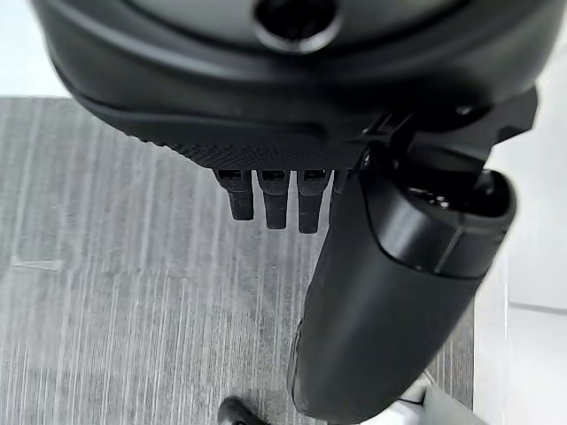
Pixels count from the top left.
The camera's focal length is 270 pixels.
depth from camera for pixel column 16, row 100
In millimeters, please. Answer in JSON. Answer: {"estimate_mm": 596}
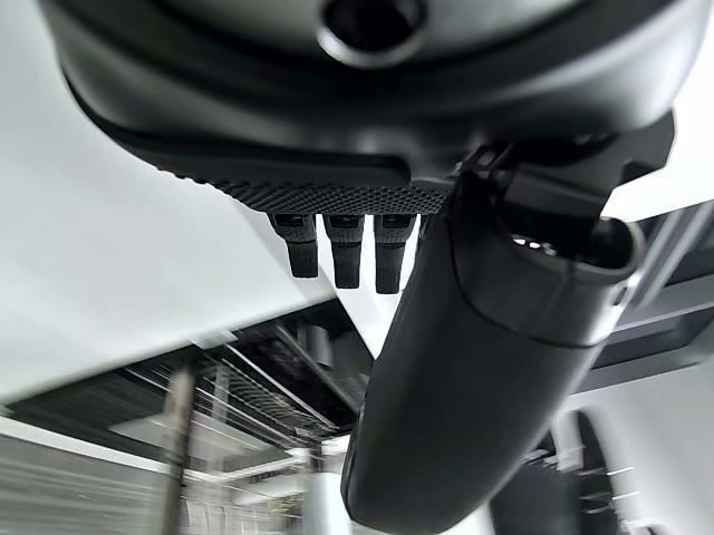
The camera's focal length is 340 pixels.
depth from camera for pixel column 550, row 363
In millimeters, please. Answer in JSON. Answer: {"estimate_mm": 64}
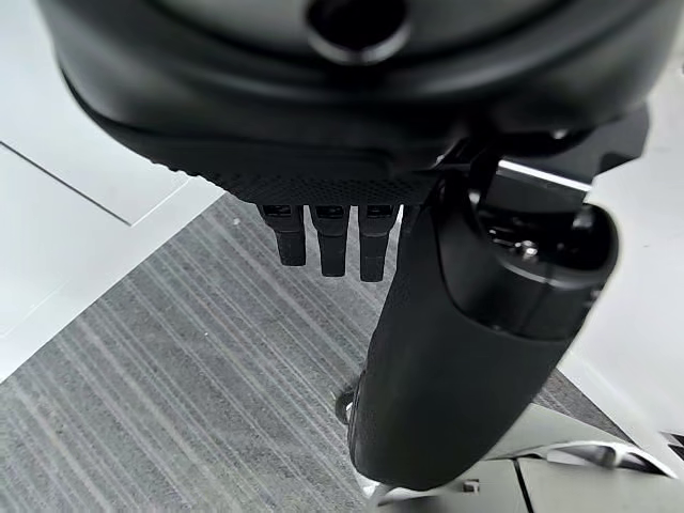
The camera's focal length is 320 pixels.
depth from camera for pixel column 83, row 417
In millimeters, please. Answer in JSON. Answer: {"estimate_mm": 540}
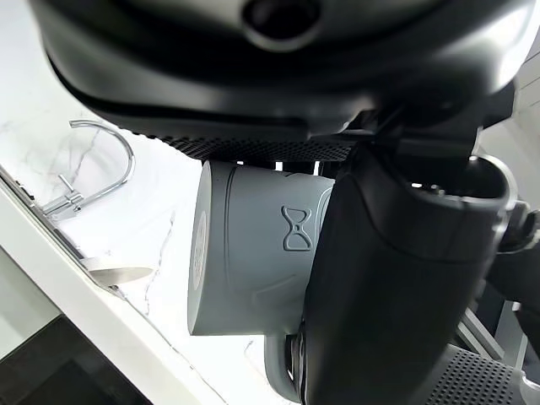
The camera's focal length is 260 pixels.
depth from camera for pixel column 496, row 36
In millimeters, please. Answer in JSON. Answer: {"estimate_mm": 41}
